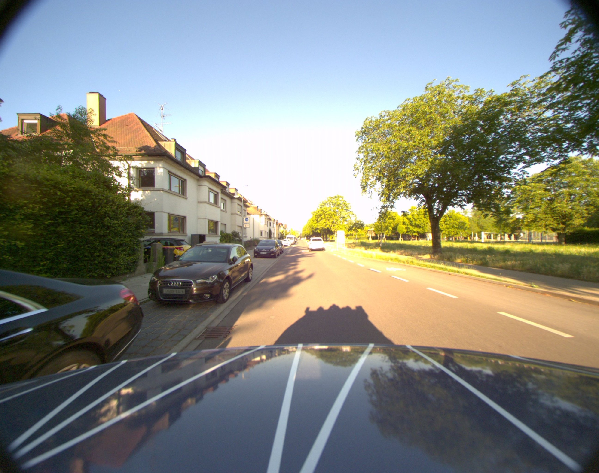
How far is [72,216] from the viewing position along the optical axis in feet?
18.0

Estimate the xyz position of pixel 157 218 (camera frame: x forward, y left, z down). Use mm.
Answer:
(14001, 9538, -1330)

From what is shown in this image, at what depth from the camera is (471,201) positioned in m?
12.9

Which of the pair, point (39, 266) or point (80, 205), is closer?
point (39, 266)

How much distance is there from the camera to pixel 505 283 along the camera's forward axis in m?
6.56

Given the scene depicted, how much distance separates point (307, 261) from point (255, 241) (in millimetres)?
17604

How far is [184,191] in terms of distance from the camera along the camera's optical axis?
1688 centimetres

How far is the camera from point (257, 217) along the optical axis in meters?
46.9

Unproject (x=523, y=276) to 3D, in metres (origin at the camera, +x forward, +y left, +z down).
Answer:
(7.68, -8.15, 1.36)

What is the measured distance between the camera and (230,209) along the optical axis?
27.5 metres

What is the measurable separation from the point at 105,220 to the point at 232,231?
21990 mm

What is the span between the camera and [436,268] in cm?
907

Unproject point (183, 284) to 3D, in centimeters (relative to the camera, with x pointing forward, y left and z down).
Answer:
(446, 248, 97)

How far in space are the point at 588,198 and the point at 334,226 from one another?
1524 inches

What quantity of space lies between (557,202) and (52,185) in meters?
43.7

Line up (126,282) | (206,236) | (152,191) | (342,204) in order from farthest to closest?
(342,204), (206,236), (152,191), (126,282)

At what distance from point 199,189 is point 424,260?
1872 centimetres

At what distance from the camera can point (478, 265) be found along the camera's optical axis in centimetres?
996

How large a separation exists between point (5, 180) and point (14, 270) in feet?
6.17

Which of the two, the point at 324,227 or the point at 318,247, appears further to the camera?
the point at 324,227

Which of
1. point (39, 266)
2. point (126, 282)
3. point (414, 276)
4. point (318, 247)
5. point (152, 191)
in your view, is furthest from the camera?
point (318, 247)

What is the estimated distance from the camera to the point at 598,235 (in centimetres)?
2801
